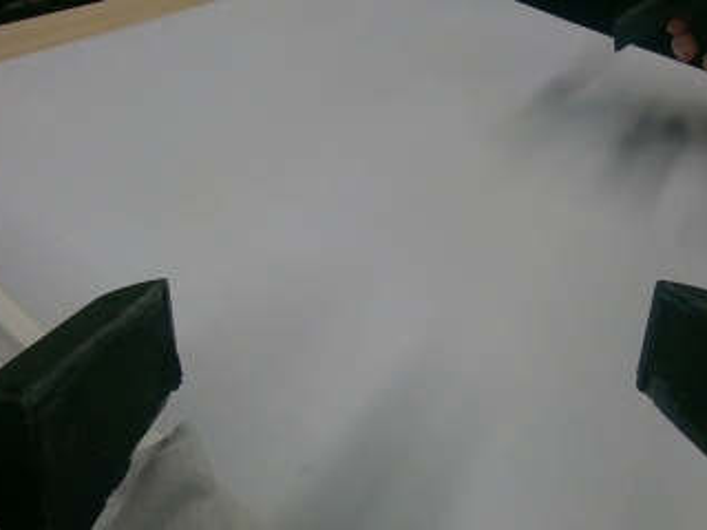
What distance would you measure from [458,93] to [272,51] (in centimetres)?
15.7

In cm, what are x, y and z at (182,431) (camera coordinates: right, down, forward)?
(-6.7, 6.5, 18.7)

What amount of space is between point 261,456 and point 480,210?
18.8 cm

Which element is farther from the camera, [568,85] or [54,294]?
[568,85]

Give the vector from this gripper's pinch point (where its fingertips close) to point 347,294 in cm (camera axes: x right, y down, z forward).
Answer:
(-1.5, 0.7, 12.7)

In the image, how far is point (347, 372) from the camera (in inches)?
8.40

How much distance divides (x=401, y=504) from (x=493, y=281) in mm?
126

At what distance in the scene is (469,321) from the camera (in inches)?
9.41

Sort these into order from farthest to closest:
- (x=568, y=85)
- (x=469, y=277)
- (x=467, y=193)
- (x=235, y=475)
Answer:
(x=568, y=85)
(x=467, y=193)
(x=469, y=277)
(x=235, y=475)

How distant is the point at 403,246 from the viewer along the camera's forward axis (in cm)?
26.3

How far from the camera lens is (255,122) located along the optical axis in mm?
327

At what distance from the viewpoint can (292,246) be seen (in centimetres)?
25.8

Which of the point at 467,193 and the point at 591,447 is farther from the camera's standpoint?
the point at 467,193

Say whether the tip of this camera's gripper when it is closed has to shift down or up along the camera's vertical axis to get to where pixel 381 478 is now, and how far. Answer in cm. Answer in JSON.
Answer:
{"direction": "down", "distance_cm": 7.5}

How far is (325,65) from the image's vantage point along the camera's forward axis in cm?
39.1

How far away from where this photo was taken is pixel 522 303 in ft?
0.82

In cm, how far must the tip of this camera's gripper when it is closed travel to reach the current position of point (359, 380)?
10.8

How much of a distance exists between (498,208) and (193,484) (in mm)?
222

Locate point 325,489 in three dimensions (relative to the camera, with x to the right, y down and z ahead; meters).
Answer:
(-0.010, 0.084, 0.180)

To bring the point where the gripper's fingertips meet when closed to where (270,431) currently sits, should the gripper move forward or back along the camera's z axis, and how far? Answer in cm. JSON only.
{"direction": "forward", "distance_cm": 7.9}

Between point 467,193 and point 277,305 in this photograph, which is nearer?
point 277,305

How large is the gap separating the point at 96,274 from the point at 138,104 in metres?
0.15

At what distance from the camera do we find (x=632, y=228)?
304mm

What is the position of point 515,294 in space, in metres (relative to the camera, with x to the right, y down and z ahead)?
(0.087, 0.016, 0.254)

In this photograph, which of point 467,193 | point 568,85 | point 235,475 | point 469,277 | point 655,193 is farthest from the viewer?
point 568,85

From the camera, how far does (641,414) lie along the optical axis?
21.7 centimetres

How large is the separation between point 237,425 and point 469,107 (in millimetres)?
296
